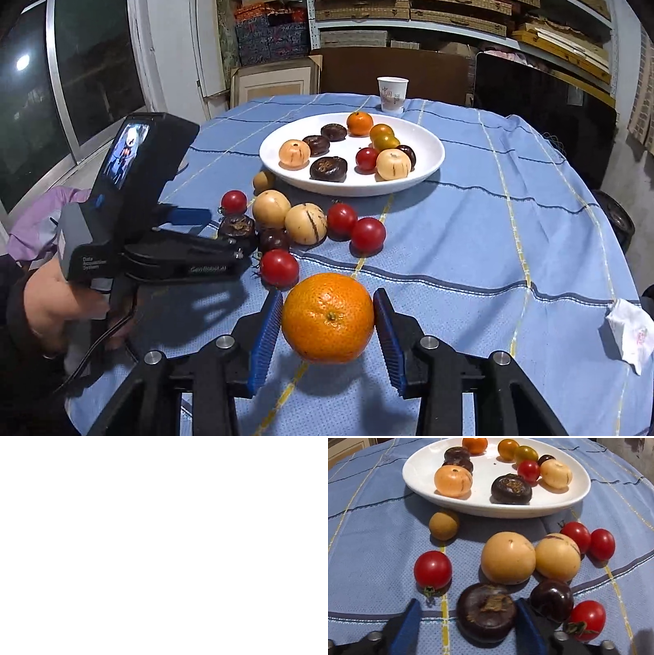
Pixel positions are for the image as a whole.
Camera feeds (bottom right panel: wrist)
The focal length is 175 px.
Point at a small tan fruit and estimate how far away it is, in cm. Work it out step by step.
Location: (443, 526)
Opposite edges: (429, 520), (458, 530)
Span in the image = √((458 − 429)² + (530 − 520)²) = 31 px
True span ≈ 2.7 cm
Depth = focal length × true span / span in the image = 175 × 2.7 / 31 = 15.2 cm
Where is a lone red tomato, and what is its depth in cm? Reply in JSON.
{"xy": [433, 569], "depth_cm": 12.1}
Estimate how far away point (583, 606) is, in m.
0.095
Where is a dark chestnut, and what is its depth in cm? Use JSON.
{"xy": [486, 612], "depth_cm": 10.2}
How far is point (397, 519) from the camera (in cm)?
19.1
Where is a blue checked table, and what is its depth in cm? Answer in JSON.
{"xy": [356, 541], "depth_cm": 17.7}
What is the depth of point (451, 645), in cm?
10.9
